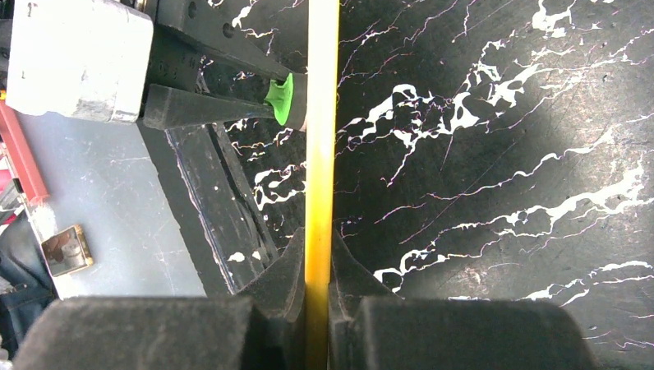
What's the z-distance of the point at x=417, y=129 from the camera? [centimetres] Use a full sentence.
In camera coordinates, the point at x=417, y=129 has a depth of 30.7 cm.
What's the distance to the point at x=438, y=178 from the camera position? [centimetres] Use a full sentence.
The estimated depth of the point at x=438, y=178 from the camera is 30.6 cm.
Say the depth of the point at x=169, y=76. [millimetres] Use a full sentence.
From the lens, the point at x=169, y=76 is about 195 mm away.
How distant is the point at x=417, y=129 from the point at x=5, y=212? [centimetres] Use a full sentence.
The actual distance between the point at x=5, y=212 and the point at x=417, y=129 is close to 91.6 cm.
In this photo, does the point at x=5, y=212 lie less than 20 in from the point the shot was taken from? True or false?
False
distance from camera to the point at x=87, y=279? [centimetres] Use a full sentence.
Looking through the camera, the point at x=87, y=279 is about 65.6 cm away.
